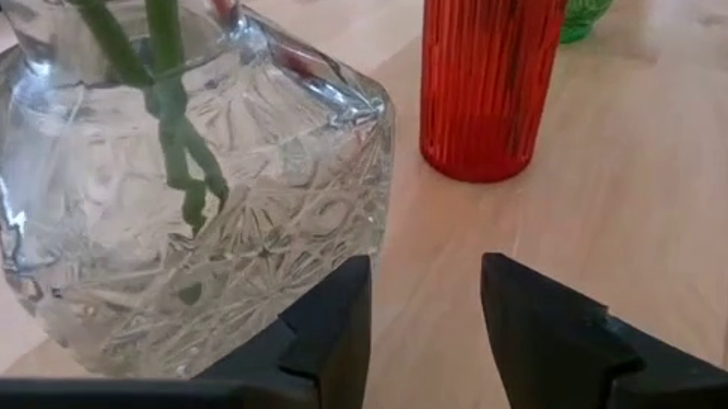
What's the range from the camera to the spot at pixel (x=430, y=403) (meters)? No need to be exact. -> 0.14 meters.
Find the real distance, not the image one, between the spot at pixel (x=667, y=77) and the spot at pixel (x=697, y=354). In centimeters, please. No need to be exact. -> 19 centimeters.
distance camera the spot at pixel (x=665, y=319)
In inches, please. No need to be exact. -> 6 inches.
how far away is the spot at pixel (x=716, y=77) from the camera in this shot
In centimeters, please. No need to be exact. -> 28 centimeters.
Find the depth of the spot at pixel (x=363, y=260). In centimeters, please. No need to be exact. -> 10 centimeters.
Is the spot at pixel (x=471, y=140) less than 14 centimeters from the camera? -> No.
